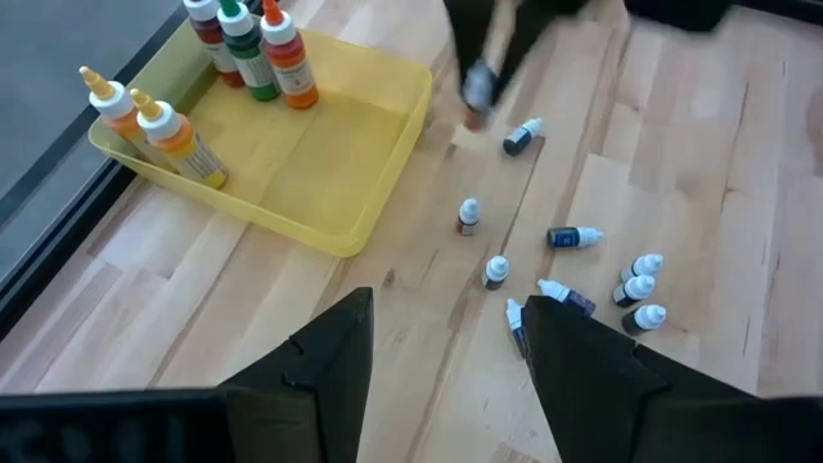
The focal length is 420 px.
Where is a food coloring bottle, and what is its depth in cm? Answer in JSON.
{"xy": [167, 126], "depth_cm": 32.3}
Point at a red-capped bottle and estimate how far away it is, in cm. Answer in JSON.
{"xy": [203, 31], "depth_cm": 38.8}
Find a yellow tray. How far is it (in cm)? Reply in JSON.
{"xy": [315, 160], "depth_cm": 41.6}
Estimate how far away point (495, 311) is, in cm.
35.3
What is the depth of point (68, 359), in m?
0.341
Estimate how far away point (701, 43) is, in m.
0.474
